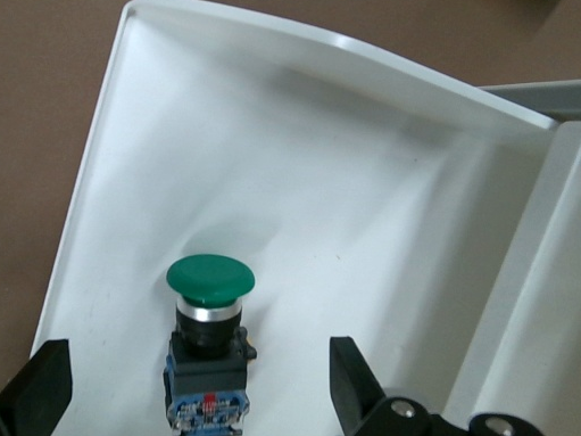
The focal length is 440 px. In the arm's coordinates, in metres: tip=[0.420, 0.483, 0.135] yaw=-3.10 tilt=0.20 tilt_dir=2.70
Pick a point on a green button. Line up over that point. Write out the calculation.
Green button: pixel (209, 280)
Where the gripper would land: (194, 319)
Gap right in the image ≈ 0.008 m
Gap up in the image ≈ 0.015 m
Image right, in the arm's axes = (cos(yaw), sin(yaw)) = (cos(-3.10), sin(-3.10)) = (-0.999, -0.042)
Image up, in the arm's axes = (-sin(yaw), cos(yaw)) = (0.042, -0.999)
Move = gap right × image right + gap up × image up = 0.008 × (-0.999, -0.042) + 0.015 × (0.042, -0.999) = (-0.007, -0.015) m
Target = tip + move = (0.420, 0.483) + (-0.007, -0.015) = (0.413, 0.468) m
Distance to move = √((-0.007)² + (-0.015)²) = 0.017 m
Lined up already (within 0.02 m)? 0.017 < 0.02, so yes
